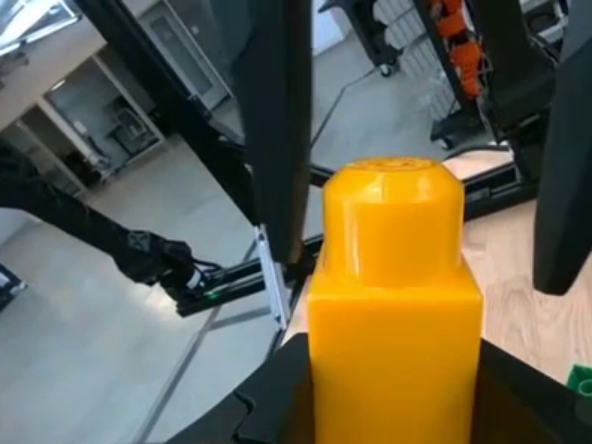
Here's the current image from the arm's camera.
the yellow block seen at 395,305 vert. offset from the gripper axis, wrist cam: 0.020m up.
